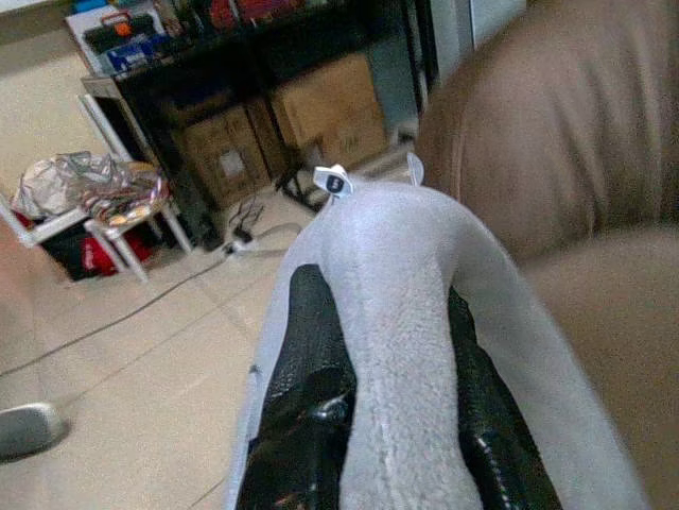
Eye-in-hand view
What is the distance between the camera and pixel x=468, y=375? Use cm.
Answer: Approximately 6.1 centimetres.
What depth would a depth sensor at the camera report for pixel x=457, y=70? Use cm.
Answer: It's 57.3 centimetres away.
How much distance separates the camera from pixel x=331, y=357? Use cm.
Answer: The camera is 6.2 centimetres from pixel x=331, y=357.
